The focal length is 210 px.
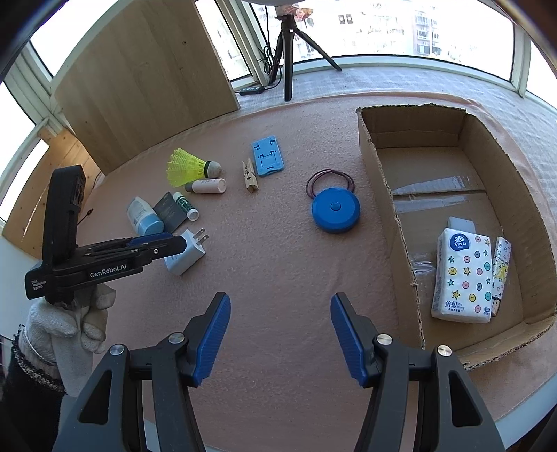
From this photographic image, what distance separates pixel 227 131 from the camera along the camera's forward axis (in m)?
0.37

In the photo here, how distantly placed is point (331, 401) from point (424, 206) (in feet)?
0.69

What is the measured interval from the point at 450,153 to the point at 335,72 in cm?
35.7

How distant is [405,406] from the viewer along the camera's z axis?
40mm

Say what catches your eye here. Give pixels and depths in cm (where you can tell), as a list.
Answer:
- blue round case (335, 209): 20.7 cm
- adapter (190, 256): 23.5 cm
- cardboard box (383, 195)
- tripod (287, 52)
- tissue pack (463, 275): 12.0 cm

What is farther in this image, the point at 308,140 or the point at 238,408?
the point at 308,140

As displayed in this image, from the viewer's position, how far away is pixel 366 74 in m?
0.35

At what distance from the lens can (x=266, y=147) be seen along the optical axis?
29.4 centimetres

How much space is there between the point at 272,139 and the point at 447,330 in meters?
0.33

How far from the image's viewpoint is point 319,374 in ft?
0.52

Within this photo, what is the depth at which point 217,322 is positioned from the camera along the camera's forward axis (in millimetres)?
94

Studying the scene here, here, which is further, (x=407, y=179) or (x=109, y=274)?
(x=407, y=179)

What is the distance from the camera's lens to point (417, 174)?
205 millimetres

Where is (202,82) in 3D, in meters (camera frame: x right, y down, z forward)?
(-0.166, -0.341, 0.347)

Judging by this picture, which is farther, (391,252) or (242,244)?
(242,244)

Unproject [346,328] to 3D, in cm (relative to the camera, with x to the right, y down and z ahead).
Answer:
(3.0, 3.9, 8.8)

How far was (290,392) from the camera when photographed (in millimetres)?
156

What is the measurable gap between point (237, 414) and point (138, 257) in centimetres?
17.3
